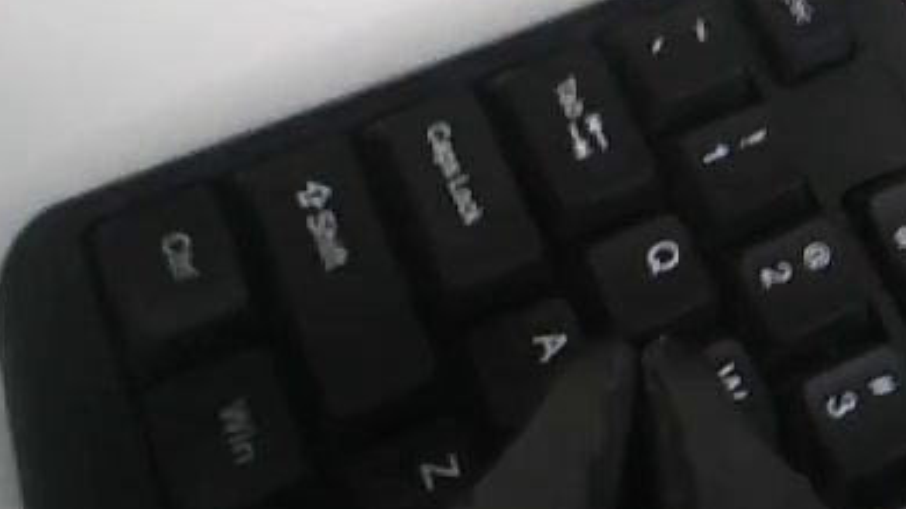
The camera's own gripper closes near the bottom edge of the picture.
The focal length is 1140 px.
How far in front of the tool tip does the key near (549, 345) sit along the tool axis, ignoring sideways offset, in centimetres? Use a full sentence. Moving straight along its axis, the tool tip reaches the level of the key near (549, 345) after 3.3 centimetres.
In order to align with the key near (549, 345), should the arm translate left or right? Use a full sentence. With the gripper as reference, the key near (549, 345) sits to the left.
